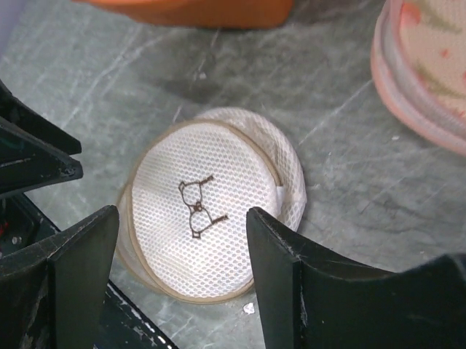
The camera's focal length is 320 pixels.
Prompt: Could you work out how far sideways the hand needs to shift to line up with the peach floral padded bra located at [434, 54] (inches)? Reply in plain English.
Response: The side offset from the fingertips to the peach floral padded bra located at [434, 54] works out to 6.7 inches to the right.

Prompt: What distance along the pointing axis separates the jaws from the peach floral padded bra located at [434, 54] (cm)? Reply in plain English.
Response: In the pointing direction, the distance still to close between the jaws and the peach floral padded bra located at [434, 54] is 12.0 centimeters.

